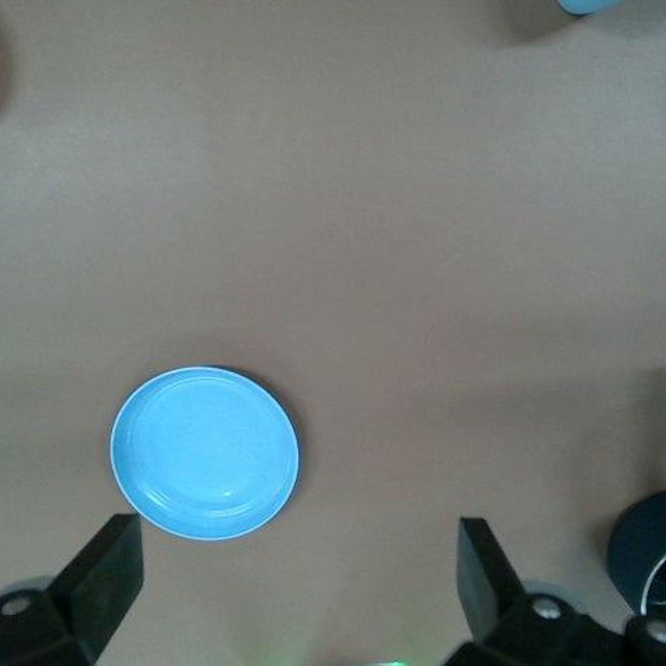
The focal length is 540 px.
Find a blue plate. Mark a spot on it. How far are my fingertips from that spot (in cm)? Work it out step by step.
Where the fingertips would meet: at (305, 530), depth ≈ 16.4 cm
Blue plate: at (203, 451), depth ≈ 58.5 cm
Forward = object depth - fingertip depth = 58.5 - 16.4 = 42.1 cm
Right of the fingertips ≈ -13.9 cm
Down from the fingertips ≈ 6.7 cm
Distance = sqrt(forward^2 + right^2 + down^2) = sqrt(42.1^2 + (-13.9)^2 + 6.7^2) = 44.8 cm
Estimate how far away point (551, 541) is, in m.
0.622
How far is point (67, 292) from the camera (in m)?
0.549
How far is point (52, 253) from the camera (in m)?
0.540
